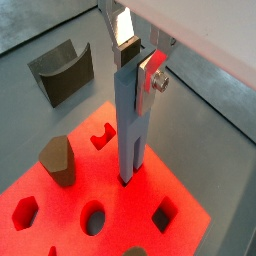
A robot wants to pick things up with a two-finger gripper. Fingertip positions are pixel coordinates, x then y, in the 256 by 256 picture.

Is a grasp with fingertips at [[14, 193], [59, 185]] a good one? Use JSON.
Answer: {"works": false, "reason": "finger_hits_object"}

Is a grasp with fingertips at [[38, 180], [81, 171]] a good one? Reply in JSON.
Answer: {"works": true}

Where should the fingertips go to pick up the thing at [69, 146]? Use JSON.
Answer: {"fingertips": [[42, 183], [80, 147]]}

